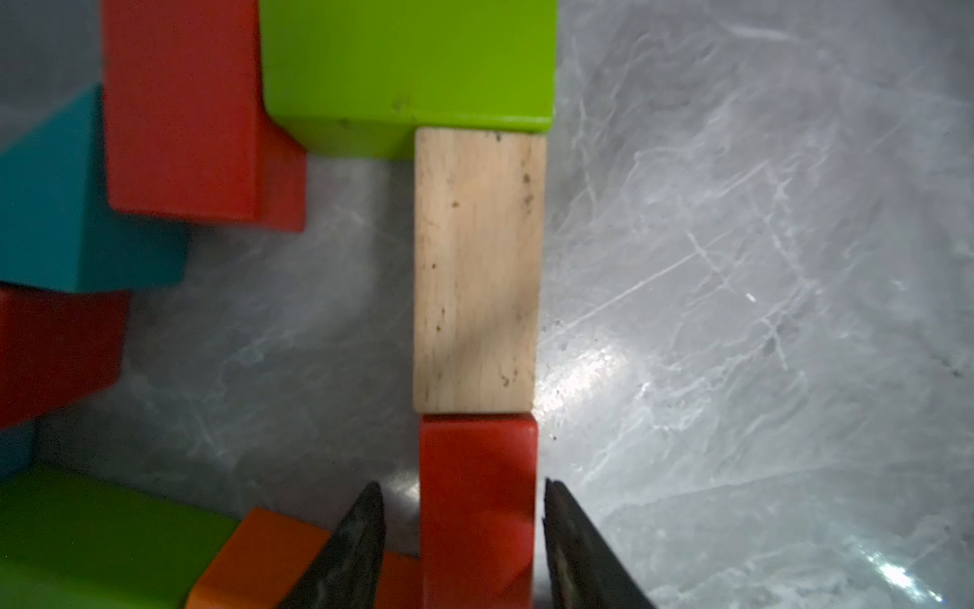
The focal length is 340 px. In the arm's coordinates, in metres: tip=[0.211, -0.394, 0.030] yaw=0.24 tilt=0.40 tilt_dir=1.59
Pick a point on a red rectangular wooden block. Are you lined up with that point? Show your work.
Red rectangular wooden block: at (477, 501)
Spot straight below the gripper: (475, 498)
Error right in the picture: about -0.001 m
Error up in the picture: about 0.008 m
Picture right, in the arm's axes = (cos(yaw), sin(yaw)) = (cos(0.24), sin(0.24)) = (0.971, 0.238)
Picture up, in the arm's axes = (-sin(yaw), cos(yaw)) = (-0.238, 0.971)
Move = error right * picture right + error up * picture up = -0.001 * (0.971, 0.238) + 0.008 * (-0.238, 0.971) = (-0.003, 0.008) m
Target = tip + move = (0.211, -0.394) + (-0.003, 0.008) = (0.208, -0.386) m
Length of the move = sqrt((-0.003)^2 + 0.008^2) = 0.009 m
Lined up (within 0.02 m)? 0.009 < 0.02, so yes
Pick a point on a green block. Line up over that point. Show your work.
Green block: at (411, 63)
Spot straight below the gripper: (475, 498)
Error right in the picture: about -0.014 m
Error up in the picture: about 0.099 m
Picture right, in the arm's axes = (cos(yaw), sin(yaw)) = (cos(0.24), sin(0.24)) = (0.971, 0.238)
Picture up, in the arm's axes = (-sin(yaw), cos(yaw)) = (-0.238, 0.971)
Move = error right * picture right + error up * picture up = -0.014 * (0.971, 0.238) + 0.099 * (-0.238, 0.971) = (-0.037, 0.093) m
Target = tip + move = (0.211, -0.394) + (-0.037, 0.093) = (0.174, -0.301) m
Length of the move = sqrt((-0.037)^2 + 0.093^2) = 0.100 m
Lined up before the move (within 0.02 m)? 0.100 >= 0.02, so no
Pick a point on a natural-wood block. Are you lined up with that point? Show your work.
Natural-wood block: at (477, 269)
Spot straight below the gripper: (475, 498)
Error right in the picture: about -0.001 m
Error up in the picture: about 0.060 m
Picture right, in the arm's axes = (cos(yaw), sin(yaw)) = (cos(0.24), sin(0.24)) = (0.971, 0.238)
Picture up, in the arm's axes = (-sin(yaw), cos(yaw)) = (-0.238, 0.971)
Move = error right * picture right + error up * picture up = -0.001 * (0.971, 0.238) + 0.060 * (-0.238, 0.971) = (-0.015, 0.058) m
Target = tip + move = (0.211, -0.394) + (-0.015, 0.058) = (0.196, -0.336) m
Length of the move = sqrt((-0.015)^2 + 0.058^2) = 0.060 m
Lined up (within 0.02 m)? 0.060 >= 0.02, so no
